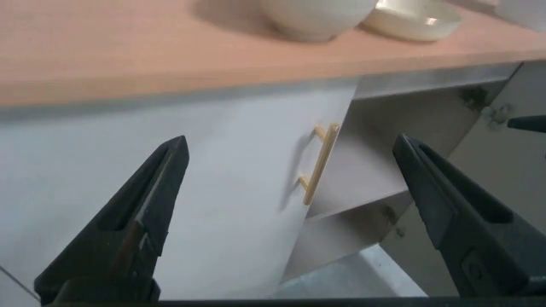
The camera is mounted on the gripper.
the spot at pixel [463, 235] camera depth = 79 millimeters
nearer of the spot at pixel [425, 99] and the spot at pixel [306, 294] = The spot at pixel [425, 99]
estimated depth of the spot at pixel [110, 230] = 75 millimeters
the spot at pixel [330, 286] z-depth = 865 millimeters
